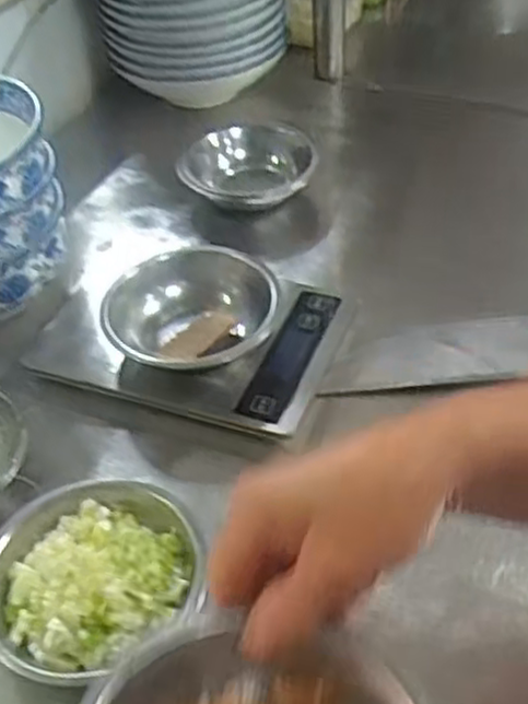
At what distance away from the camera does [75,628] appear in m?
0.447

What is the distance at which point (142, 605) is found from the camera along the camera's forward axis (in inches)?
17.95

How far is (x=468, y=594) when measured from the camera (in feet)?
1.566

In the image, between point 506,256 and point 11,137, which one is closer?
point 11,137

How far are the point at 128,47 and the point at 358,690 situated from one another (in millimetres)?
767

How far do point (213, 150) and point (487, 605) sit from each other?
20.16 inches

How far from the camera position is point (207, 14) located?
0.871 m

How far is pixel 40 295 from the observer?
670 mm

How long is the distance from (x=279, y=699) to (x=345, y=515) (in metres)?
0.077

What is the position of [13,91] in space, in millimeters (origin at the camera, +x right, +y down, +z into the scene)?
(-202, -210, 669)

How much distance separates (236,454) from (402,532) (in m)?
0.278

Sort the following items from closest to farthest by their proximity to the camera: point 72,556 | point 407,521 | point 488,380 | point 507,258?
1. point 407,521
2. point 72,556
3. point 488,380
4. point 507,258

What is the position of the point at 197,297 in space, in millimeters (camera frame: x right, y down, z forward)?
(-52, -42, 644)

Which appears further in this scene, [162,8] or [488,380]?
[162,8]

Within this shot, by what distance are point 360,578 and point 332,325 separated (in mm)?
339

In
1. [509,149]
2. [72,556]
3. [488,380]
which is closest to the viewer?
[72,556]

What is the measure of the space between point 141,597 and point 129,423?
0.622 feet

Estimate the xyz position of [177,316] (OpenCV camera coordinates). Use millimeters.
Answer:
(-67, -27, 638)

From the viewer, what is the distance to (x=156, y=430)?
2.014ft

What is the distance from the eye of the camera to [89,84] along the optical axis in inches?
36.42

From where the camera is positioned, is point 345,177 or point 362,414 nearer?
point 362,414

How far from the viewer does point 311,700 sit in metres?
0.315

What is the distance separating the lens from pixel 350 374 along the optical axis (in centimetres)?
61.0
